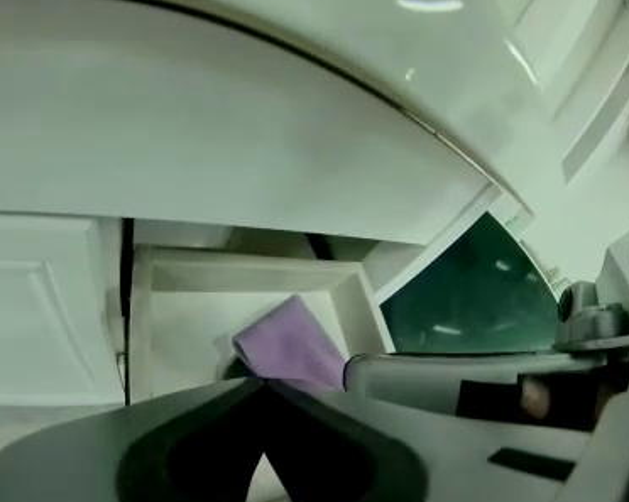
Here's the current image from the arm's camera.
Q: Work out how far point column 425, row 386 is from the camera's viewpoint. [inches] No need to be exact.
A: 4 in
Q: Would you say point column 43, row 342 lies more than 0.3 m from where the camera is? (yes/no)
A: no
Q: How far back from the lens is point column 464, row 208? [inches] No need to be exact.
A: 10 in
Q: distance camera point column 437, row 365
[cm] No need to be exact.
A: 10 cm
